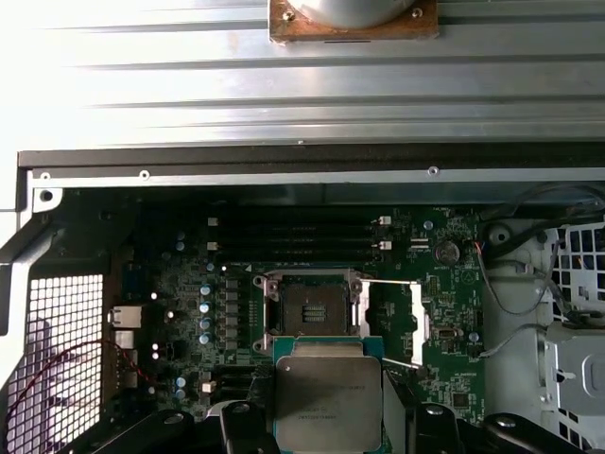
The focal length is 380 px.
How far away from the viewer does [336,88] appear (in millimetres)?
347

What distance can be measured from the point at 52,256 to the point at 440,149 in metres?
0.22

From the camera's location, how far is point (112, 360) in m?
0.30

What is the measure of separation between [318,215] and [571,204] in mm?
198

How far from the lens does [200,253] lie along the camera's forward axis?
326mm

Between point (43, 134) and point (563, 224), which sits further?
point (43, 134)

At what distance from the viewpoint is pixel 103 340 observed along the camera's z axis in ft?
0.94

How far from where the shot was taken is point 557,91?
0.34 m

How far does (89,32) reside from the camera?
36.0cm

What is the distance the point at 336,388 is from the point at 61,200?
0.16 m

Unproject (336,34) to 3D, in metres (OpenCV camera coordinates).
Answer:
(0.031, -0.184, 0.347)

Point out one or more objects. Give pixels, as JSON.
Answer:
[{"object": "cpu cover", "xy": [416, 321]}]

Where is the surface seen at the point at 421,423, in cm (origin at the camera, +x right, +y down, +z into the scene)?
(3.2, 5.2, 10.0)

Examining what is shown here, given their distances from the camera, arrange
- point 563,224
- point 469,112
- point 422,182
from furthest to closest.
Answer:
point 469,112
point 563,224
point 422,182

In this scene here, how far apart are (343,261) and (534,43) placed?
271 millimetres

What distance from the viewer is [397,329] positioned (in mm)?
316

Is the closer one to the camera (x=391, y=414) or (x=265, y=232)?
(x=391, y=414)

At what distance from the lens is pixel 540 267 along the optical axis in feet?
1.09
